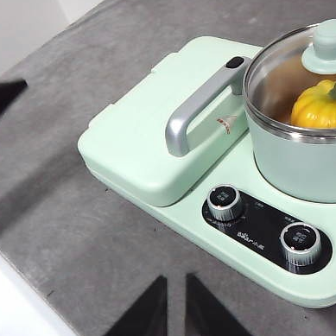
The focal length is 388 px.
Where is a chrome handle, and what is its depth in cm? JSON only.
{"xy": [193, 110], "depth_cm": 40.4}
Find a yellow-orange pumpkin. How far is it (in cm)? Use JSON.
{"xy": [333, 104], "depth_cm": 37.3}
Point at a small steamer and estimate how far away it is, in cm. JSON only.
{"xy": [323, 166], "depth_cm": 33.2}
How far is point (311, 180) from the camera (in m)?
0.352
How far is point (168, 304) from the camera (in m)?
0.412
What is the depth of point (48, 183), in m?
0.589
